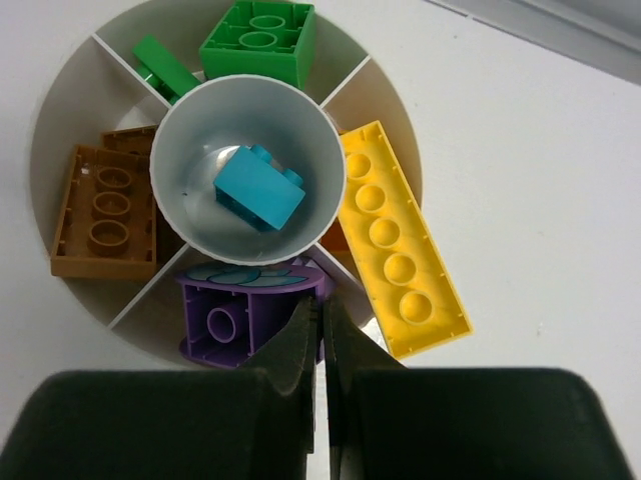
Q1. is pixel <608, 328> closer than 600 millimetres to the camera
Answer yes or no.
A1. Yes.

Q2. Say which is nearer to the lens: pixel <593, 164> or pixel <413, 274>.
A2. Pixel <413, 274> is nearer the lens.

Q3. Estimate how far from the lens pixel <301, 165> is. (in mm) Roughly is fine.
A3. Roughly 154 millimetres from the viewpoint.

